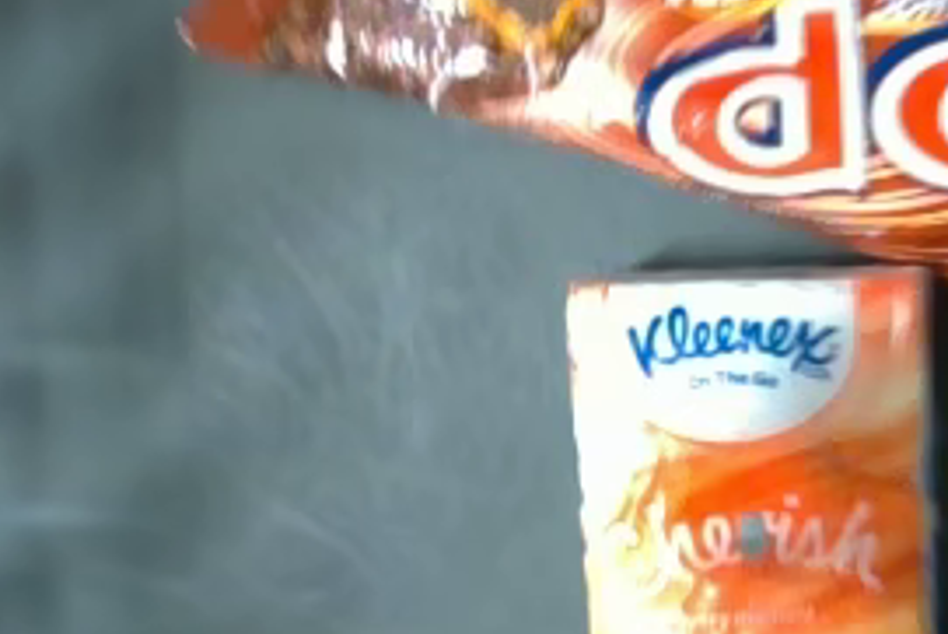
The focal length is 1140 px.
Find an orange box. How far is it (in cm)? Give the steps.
Location: (750, 376)
Opposite edges: (582, 518), (928, 506)
Apparent size = √((928 - 582)² + (518 - 506)²) = 346 px
True size ≈ 5.1 cm
Distance = focal length · true size / apparent size = 1140 · 5.1 / 346 = 16.8 cm
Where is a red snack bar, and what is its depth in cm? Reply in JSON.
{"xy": [662, 26], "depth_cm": 17.0}
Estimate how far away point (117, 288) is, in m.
0.200
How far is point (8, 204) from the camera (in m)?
0.200
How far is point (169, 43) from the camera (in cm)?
19.4
